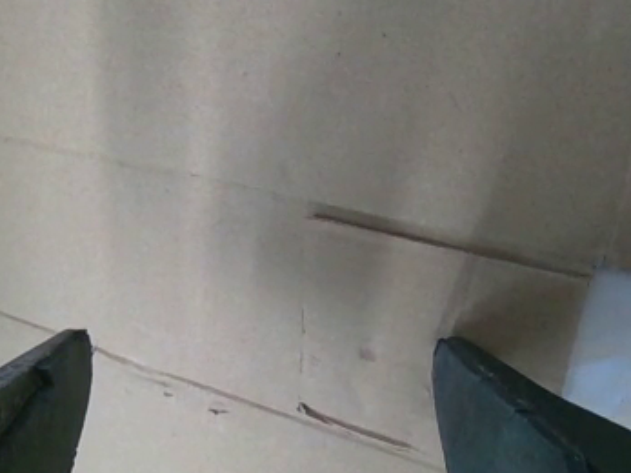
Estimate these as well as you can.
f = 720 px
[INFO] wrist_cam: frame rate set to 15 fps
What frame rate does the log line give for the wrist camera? The log line gives a frame rate of 15 fps.
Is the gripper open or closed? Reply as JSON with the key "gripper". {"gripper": "open"}
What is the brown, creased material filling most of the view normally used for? It looks like cardboard, which is normally used for making boxes and packaging.
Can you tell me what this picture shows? Two dark gripper fingers are held apart over a creased, slit brown surface that looks like cardboard, with a whitish item at the right edge.
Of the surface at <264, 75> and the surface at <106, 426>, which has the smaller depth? The surface at <264, 75>
